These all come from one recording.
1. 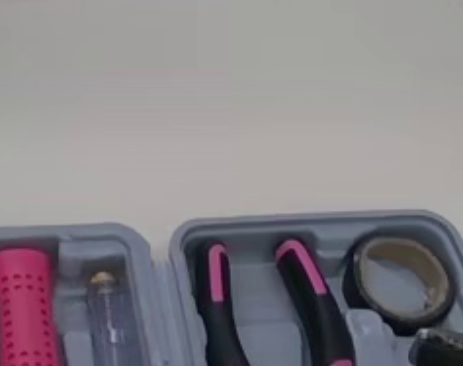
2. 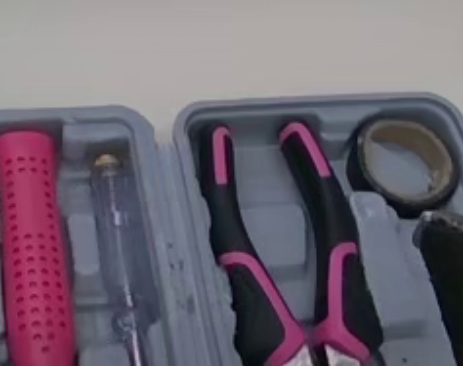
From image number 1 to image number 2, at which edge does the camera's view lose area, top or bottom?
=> top
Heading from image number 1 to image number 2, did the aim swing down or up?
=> down
